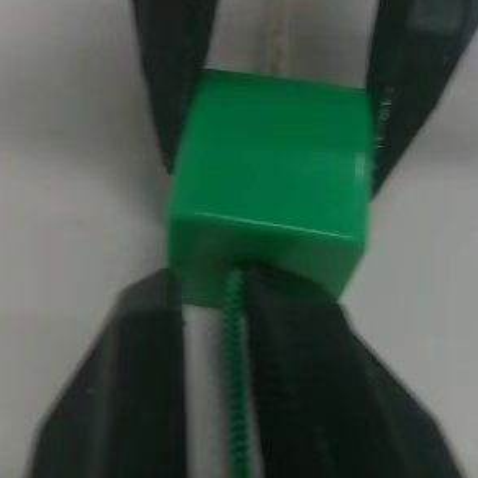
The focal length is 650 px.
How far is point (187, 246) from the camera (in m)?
0.10
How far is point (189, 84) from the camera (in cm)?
10.2
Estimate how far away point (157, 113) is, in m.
0.11
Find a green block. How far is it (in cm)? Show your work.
Location: (274, 167)
Opposite edges: (174, 184), (368, 205)
Size in pixels = √((368 − 174)² + (205 − 184)²) = 195 px
True size ≈ 2.8 cm
Distance = focal length × true size ÷ size in pixels = 650 × 2.8 ÷ 195 = 9.3 cm
